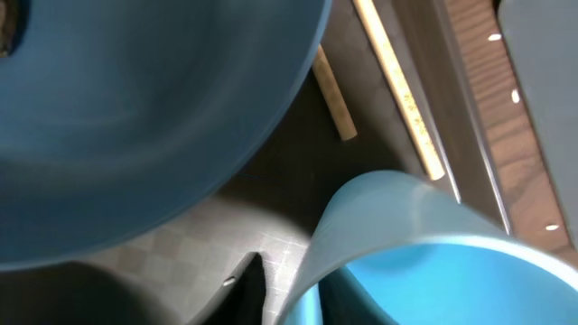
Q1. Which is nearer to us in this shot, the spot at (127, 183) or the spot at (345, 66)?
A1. the spot at (127, 183)

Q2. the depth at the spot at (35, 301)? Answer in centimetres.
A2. 13.2 centimeters

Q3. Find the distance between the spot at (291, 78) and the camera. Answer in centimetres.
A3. 9.0 centimeters

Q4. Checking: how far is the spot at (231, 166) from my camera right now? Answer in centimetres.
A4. 8.8 centimeters

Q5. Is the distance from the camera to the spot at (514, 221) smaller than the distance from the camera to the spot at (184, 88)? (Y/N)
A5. N

